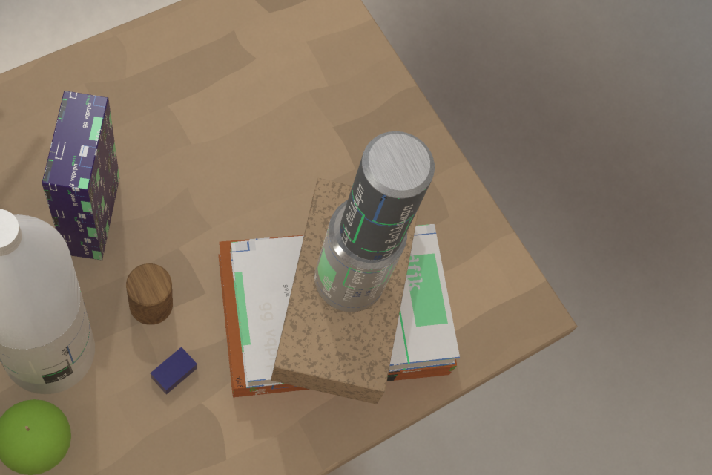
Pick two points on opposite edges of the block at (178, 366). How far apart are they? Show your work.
True size ≈ 4.2 cm
Edges: (157, 384), (190, 356)
Apparent size = √((190 - 157)² + (384 - 356)²) = 43 px
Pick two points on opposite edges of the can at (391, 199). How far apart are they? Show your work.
True size ≈ 5.1 cm
Edges: (354, 181), (416, 211)
Apparent size = √((416 - 354)² + (211 - 181)²) = 69 px
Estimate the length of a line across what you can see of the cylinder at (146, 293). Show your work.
True size ≈ 4.1 cm
Edges: (127, 295), (172, 292)
Apparent size = √((172 - 127)² + (295 - 292)²) = 45 px
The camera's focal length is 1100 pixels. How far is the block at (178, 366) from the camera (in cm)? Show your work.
Depth = focal length × true size / apparent size = 1100 × 4.2 / 43 = 107.4 cm
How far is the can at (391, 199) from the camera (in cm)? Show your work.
Depth = focal length × true size / apparent size = 1100 × 5.1 / 69 = 81.3 cm
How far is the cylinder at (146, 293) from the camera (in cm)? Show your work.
Depth = focal length × true size / apparent size = 1100 × 4.1 / 45 = 100.2 cm
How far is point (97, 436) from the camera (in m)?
1.040
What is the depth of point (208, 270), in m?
1.117
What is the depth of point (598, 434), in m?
1.858
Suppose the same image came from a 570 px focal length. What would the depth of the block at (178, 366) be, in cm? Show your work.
Depth = focal length × true size / apparent size = 570 × 4.2 / 43 = 55.7 cm
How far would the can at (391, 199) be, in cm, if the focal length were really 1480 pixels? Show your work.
Depth = focal length × true size / apparent size = 1480 × 5.1 / 69 = 109.4 cm
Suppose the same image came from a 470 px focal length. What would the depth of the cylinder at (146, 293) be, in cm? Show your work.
Depth = focal length × true size / apparent size = 470 × 4.1 / 45 = 42.8 cm
